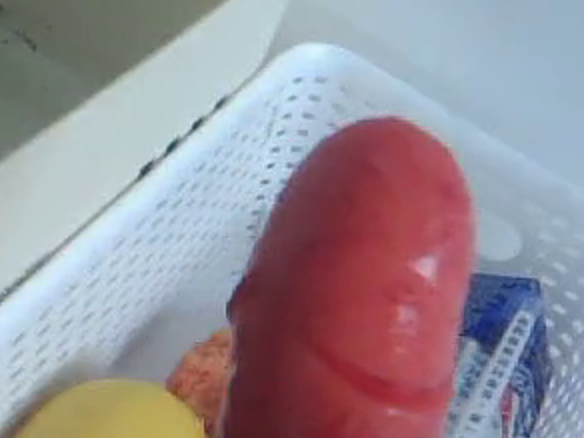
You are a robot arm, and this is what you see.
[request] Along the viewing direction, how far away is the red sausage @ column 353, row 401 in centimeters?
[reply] Around 10.0 centimeters.
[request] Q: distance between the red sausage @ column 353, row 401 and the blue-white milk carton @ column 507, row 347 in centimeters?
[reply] Around 21.1 centimeters.
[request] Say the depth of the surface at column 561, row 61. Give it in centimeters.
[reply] Around 30.9 centimeters.
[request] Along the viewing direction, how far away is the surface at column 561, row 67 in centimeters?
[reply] Around 31.0 centimeters.
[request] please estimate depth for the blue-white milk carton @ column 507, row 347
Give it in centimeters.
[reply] Around 30.0 centimeters.
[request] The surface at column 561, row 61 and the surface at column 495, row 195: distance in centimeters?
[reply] Around 4.8 centimeters.
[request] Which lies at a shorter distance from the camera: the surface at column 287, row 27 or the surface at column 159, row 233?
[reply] The surface at column 159, row 233.
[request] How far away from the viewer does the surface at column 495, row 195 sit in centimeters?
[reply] Around 32.7 centimeters.
